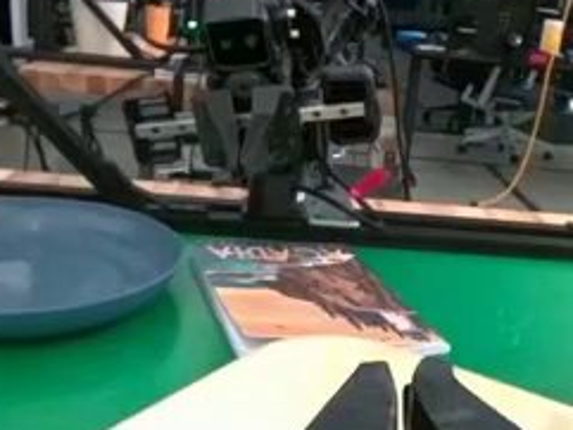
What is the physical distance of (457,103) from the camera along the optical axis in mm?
4051

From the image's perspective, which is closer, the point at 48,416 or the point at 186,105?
the point at 48,416

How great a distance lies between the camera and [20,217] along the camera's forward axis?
0.677m

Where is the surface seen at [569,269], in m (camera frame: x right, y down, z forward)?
(0.280, 0.054, 0.742)

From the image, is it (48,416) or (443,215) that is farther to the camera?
(443,215)

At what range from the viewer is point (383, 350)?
1.658ft

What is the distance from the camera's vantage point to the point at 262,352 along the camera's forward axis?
0.480 meters

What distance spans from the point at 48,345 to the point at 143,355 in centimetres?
6.4

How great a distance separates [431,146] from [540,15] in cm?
85.4

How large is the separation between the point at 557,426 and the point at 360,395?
36.5cm

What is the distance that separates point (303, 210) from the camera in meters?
0.774

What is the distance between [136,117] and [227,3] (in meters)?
0.119

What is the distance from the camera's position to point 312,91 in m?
0.604

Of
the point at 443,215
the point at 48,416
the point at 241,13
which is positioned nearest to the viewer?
the point at 48,416

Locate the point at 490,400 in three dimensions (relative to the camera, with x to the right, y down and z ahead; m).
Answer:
(0.122, 0.110, 0.445)

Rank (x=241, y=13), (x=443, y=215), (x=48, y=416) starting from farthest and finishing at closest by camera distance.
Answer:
1. (x=443, y=215)
2. (x=241, y=13)
3. (x=48, y=416)

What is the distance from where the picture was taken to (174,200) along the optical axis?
30.86 inches

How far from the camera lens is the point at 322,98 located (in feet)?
1.983

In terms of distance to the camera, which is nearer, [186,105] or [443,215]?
[186,105]

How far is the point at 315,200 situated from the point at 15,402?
1.365ft

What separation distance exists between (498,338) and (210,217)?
30.8 cm

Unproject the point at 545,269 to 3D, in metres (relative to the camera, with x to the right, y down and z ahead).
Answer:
(0.254, 0.054, 0.738)

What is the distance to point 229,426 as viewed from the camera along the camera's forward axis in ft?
1.397
